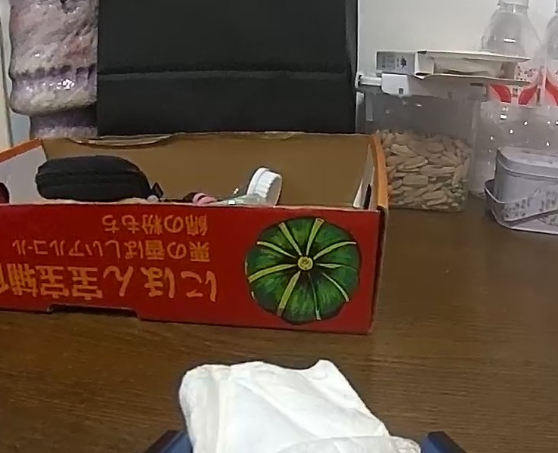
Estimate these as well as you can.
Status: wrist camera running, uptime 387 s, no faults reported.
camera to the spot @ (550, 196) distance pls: 0.450 metres
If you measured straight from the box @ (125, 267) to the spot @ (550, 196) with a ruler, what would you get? 0.357 metres
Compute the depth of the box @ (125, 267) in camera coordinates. 0.297 metres
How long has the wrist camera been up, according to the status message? 387 s
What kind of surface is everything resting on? Everything is resting on a dark brown wood-grain tabletop.
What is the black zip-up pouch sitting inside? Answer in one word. box
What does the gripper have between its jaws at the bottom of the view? a crumpled white cloth or tissue-like item
